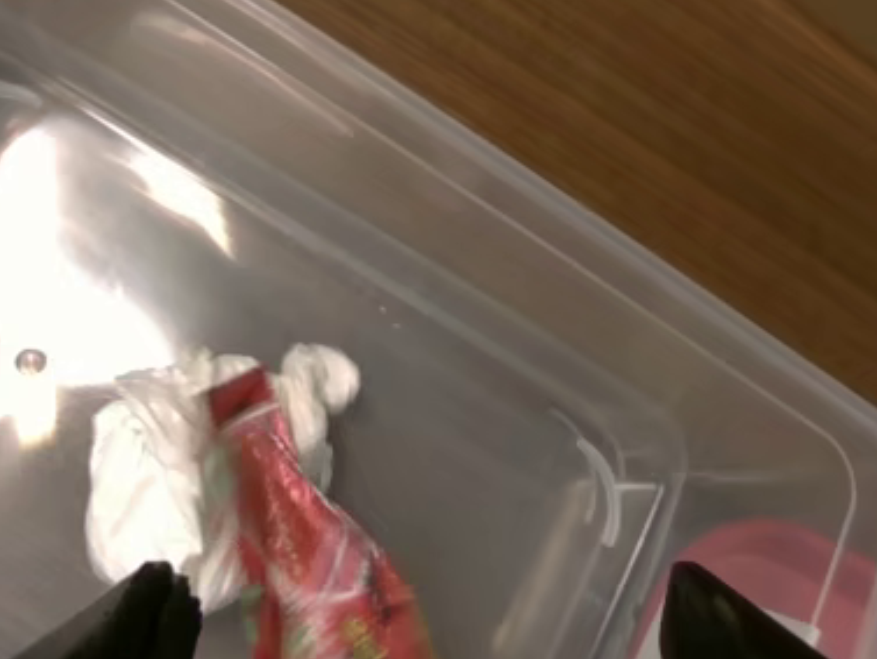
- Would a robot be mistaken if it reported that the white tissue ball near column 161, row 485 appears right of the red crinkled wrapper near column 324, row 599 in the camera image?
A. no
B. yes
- B.
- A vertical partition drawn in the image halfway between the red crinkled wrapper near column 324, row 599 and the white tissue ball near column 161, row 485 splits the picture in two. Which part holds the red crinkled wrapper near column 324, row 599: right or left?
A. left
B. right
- B.
